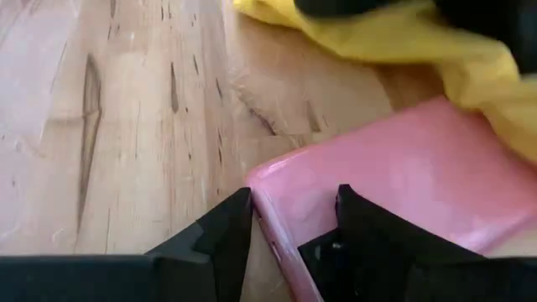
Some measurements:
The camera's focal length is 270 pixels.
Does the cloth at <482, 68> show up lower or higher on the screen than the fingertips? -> The cloth at <482, 68> is higher in the photo.
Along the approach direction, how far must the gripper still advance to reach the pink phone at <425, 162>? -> 0.012 m along the approach axis.
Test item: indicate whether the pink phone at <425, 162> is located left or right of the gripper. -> Right, that's it.
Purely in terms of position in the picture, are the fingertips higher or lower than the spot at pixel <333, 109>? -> The fingertips are lower in the picture.
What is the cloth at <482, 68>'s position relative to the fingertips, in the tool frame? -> I'd say 0.086 m to the right, 0.050 m up and 0.031 m forward.
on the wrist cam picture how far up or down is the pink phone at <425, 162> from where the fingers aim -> Moving 0.012 m up aligns it.
